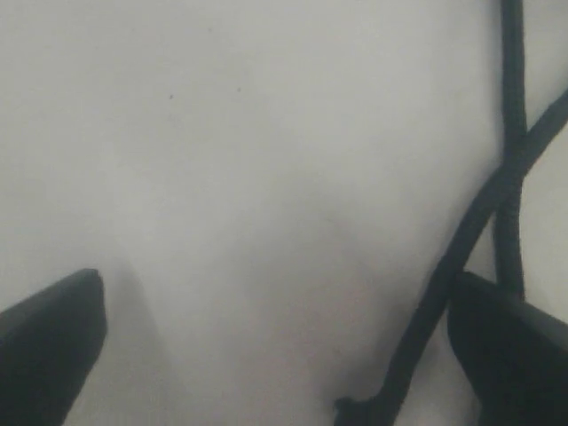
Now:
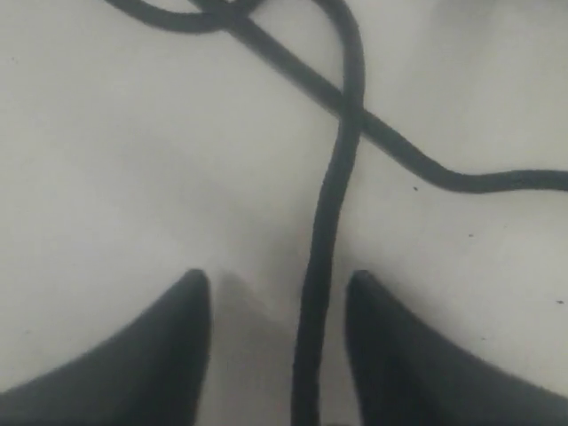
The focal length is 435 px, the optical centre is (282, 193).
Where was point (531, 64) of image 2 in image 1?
out of view
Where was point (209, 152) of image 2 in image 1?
[541, 49]
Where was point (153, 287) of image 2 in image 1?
[446, 158]
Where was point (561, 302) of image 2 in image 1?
out of view
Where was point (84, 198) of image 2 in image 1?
[398, 50]
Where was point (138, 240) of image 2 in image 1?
[442, 109]
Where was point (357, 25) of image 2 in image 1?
out of view
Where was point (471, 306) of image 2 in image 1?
out of view
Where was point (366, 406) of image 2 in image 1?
on the gripper
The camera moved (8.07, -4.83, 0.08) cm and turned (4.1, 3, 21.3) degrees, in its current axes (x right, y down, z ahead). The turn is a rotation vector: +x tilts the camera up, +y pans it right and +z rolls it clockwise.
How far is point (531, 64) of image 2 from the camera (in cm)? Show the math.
Match in image 1: out of view, so can't triangulate
Depth by eye ≈ 14.9 cm
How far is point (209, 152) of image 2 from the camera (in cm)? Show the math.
Match in image 1: (541, 49)
Lens distortion: small
With the camera's turn undone = (541, 49) rotated by (-4.1, -3, -21.3) degrees = (445, 10)
Parallax in x = 445 − 209 = 236 px
Pixels from centre = 445 − 282 = 163 px
Depth = (focal length × move right − pixels from centre × move ahead) / parallax = (435 × 8.07 − 163 × 0.08) / 236 = (3510.45 − 13.04) / 236 = 3497.41 / 236 = 14.8 cm
